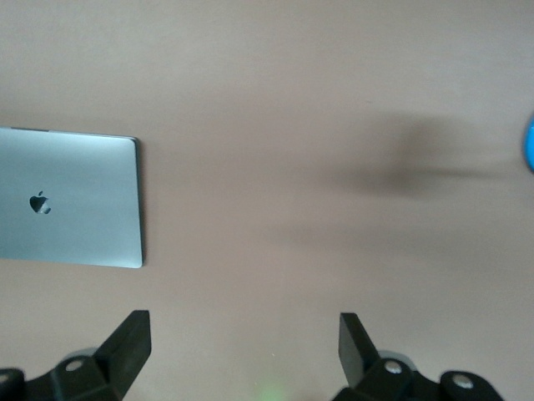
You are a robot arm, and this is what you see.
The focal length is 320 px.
Is the laptop still farther away than 50cm along the line the tool tip is pointing?
[a] Yes
[b] No
b
what sideways move puts the gripper in line with the laptop?
[a] 29.1cm to the right
[b] 29.1cm to the left
b
